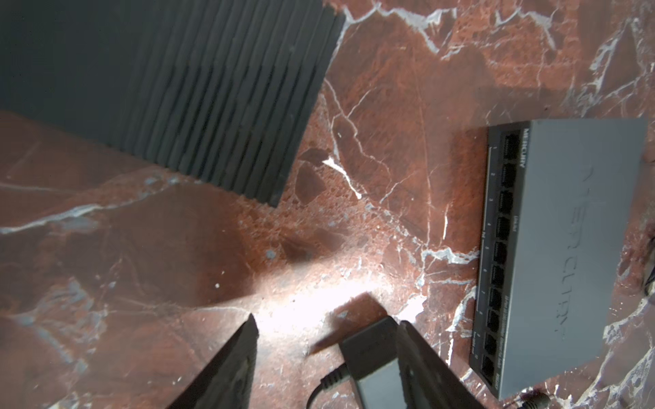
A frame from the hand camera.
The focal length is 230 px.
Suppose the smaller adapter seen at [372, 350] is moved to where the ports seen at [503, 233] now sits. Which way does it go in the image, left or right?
right
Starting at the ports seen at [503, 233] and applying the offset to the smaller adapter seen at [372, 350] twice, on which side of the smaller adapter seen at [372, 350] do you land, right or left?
left
